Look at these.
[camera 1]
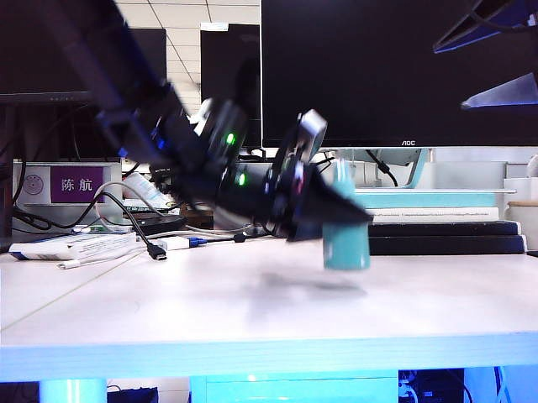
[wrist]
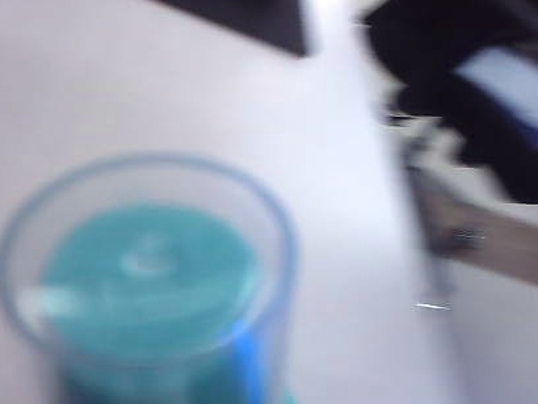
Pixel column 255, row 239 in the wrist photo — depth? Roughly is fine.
24 cm

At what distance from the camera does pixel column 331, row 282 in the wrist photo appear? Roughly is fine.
24 cm

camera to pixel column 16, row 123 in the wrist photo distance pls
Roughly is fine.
23 cm

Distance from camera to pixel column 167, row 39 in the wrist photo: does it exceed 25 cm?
yes

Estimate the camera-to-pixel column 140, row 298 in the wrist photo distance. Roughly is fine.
19 cm

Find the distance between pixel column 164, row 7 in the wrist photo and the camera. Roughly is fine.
34 cm

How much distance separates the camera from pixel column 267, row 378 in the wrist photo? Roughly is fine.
20 cm

